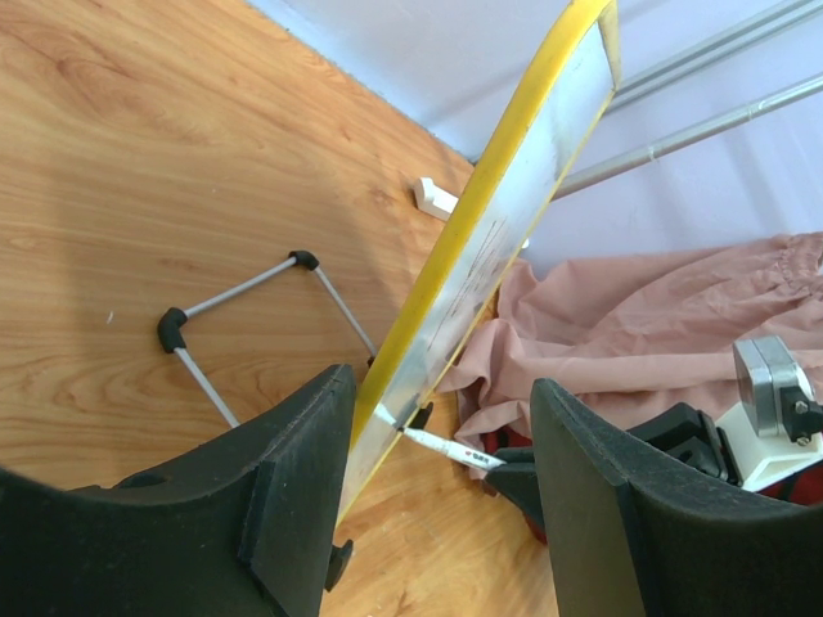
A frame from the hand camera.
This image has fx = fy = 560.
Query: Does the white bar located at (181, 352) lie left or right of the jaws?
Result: left
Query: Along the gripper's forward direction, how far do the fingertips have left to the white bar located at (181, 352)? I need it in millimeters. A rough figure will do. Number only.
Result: 85
